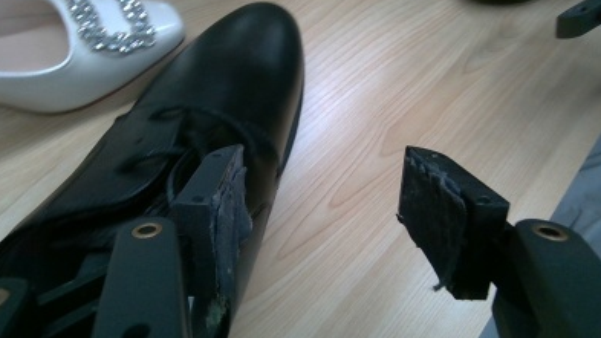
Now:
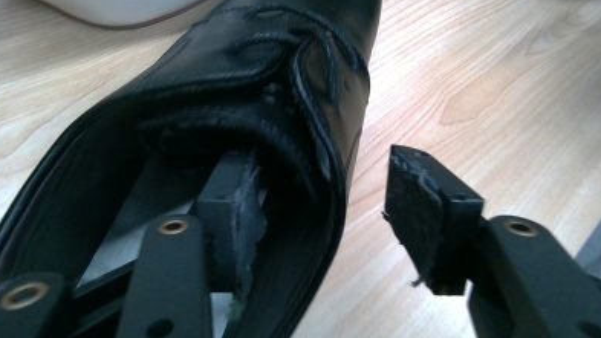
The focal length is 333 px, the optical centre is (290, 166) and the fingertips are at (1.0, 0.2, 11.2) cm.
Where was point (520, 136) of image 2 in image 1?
[461, 155]
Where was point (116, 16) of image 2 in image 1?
[59, 104]
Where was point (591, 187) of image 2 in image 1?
[534, 195]
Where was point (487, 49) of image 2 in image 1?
[423, 74]
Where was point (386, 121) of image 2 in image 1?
[326, 161]
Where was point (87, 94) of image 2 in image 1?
[41, 178]
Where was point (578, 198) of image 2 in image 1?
[523, 206]
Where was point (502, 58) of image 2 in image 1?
[439, 81]
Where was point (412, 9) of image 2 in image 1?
[346, 47]
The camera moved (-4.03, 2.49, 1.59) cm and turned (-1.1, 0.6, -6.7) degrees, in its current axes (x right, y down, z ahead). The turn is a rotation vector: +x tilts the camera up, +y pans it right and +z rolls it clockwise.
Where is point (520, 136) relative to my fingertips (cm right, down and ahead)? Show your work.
In image 1: (461, 155)
Lens distortion: small
With the camera's turn undone = (461, 155) rotated by (1.1, -0.6, 6.7) degrees = (457, 168)
Shift in x = 457 - 520 = -63 px
Pixels from centre = 457 - 290 = 167 px
Depth = (focal length * move right - pixels from centre * move ahead) / shift = (333 * (-4.03) - 167 * 1.59) / (-63) = (-1341.99 - 265.53) / (-63) = -1607.52 / (-63) = 25.5 cm
Right of the camera: about 17.8 cm
Down from the camera: about -2.3 cm
Offset = (right, down, depth) - fingertips = (17.8, -2.3, 25.5) - (1.0, 0.2, 11.2) = (16.8, -2.5, 14.3) cm
Between the fingers? no
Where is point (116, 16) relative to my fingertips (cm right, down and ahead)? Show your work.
In image 1: (59, 104)
Lens distortion: small
With the camera's turn undone = (59, 104) rotated by (1.1, -0.6, 6.7) degrees = (62, 70)
Shift in x = 62 - 116 = -54 px
Pixels from centre = 62 - 290 = -228 px
Depth = (focal length * move right - pixels from centre * move ahead) / shift = (333 * (-4.03) - (-228) * 1.59) / (-54) = (-1341.99 - (-362.52)) / (-54) = -979.47 / (-54) = 18.1 cm
Right of the camera: about -9.6 cm
Down from the camera: about -8.3 cm
Offset = (right, down, depth) - fingertips = (-9.6, -8.3, 18.1) - (1.0, 0.2, 11.2) = (-10.6, -8.5, 6.9) cm
Between the fingers? no
